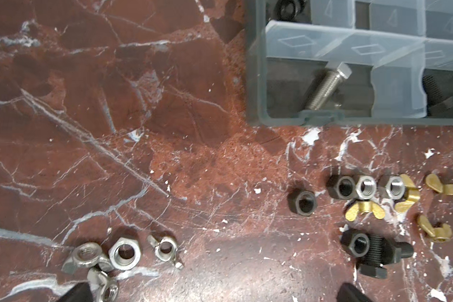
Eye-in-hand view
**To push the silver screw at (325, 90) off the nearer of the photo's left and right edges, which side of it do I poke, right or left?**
left

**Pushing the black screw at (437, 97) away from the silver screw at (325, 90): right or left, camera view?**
right

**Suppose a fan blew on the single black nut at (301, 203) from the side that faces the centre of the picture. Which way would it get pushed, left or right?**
right

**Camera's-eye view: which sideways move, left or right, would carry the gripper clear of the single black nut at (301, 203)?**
left

